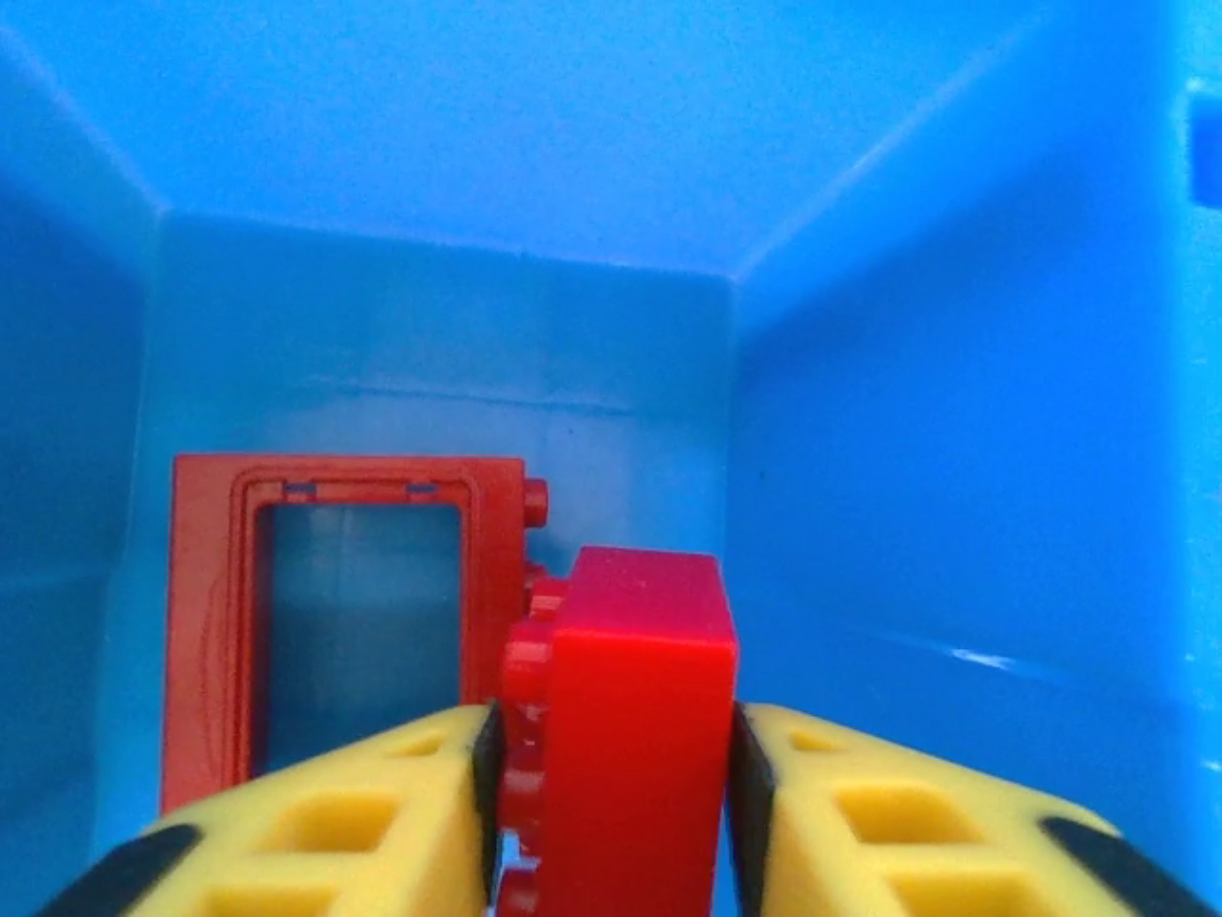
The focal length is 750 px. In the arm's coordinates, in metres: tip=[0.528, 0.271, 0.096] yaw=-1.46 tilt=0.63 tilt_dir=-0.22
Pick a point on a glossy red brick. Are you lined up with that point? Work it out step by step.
Glossy red brick: pixel (621, 671)
Spot straight below the gripper: (614, 744)
Gap right in the picture ≈ -0.004 m
Gap up in the picture ≈ 0.011 m
Picture right, in the arm's axes = (cos(yaw), sin(yaw)) = (cos(-1.46), sin(-1.46)) = (0.111, -0.994)
Picture up, in the arm's axes = (-sin(yaw), cos(yaw)) = (0.994, 0.111)
Move = gap right × picture right + gap up × picture up = -0.004 × (0.111, -0.994) + 0.011 × (0.994, 0.111) = (0.010, 0.005) m
New position = tip + move = (0.528, 0.271) + (0.010, 0.005) = (0.538, 0.276) m
Distance to move = √(0.010² + 0.005²) = 0.011 m
Lined up (within 0.02 m)? 0.011 < 0.02, so yes
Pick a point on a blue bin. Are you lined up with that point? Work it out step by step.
Blue bin: pixel (919, 381)
Spot straight below the gripper: (614, 744)
Gap right in the picture ≈ 0.049 m
Gap up in the picture ≈ 0.049 m
Picture right, in the arm's axes = (cos(yaw), sin(yaw)) = (cos(-1.46), sin(-1.46)) = (0.111, -0.994)
Picture up, in the arm's axes = (-sin(yaw), cos(yaw)) = (0.994, 0.111)
Move = gap right × picture right + gap up × picture up = 0.049 × (0.111, -0.994) + 0.049 × (0.994, 0.111) = (0.054, -0.043) m
New position = tip + move = (0.528, 0.271) + (0.054, -0.043) = (0.582, 0.228) m
Distance to move = √(0.054² + (-0.043)²) = 0.069 m
Lined up (within 0.02 m)? 0.069 ≥ 0.02, so no
